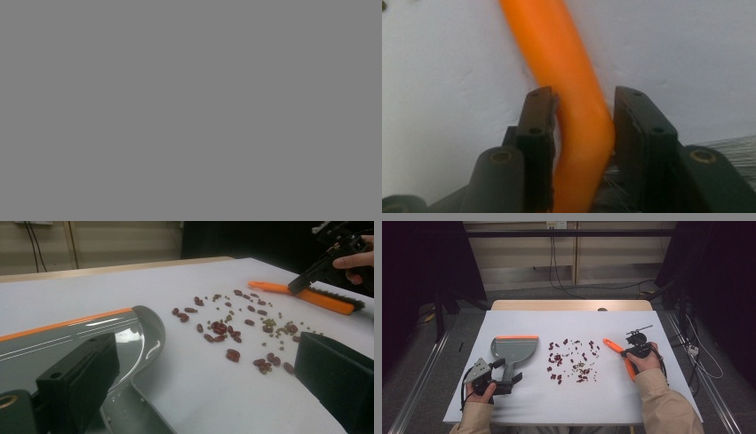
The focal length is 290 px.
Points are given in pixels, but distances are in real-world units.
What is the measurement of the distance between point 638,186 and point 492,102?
0.068 meters

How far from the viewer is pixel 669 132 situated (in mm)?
72

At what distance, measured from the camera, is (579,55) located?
95 mm

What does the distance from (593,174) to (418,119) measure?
0.077 meters

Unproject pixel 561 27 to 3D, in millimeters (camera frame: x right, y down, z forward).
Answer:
(-2, -26, 95)

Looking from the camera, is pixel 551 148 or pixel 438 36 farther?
pixel 438 36

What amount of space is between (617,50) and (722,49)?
4.3 cm

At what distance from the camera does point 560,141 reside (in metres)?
0.092

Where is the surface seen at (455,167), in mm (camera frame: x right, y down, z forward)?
(-45, 24, 114)

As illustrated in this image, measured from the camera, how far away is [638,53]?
0.398 ft

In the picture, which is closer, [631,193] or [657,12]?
[631,193]

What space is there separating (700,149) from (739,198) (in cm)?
1.7

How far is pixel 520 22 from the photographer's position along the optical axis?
96 millimetres

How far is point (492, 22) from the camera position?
0.125m

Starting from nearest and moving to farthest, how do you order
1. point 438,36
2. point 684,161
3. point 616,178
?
point 684,161
point 616,178
point 438,36

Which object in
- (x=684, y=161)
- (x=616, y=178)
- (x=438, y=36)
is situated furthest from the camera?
(x=438, y=36)

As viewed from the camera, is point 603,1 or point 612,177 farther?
point 603,1

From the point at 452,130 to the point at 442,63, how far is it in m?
0.029

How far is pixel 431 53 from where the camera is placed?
0.403 ft

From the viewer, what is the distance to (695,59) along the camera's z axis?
0.121 m

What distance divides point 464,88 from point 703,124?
98mm

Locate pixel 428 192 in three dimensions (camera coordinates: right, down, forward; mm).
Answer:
(-55, 34, 112)

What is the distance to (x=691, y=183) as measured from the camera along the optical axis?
63 mm
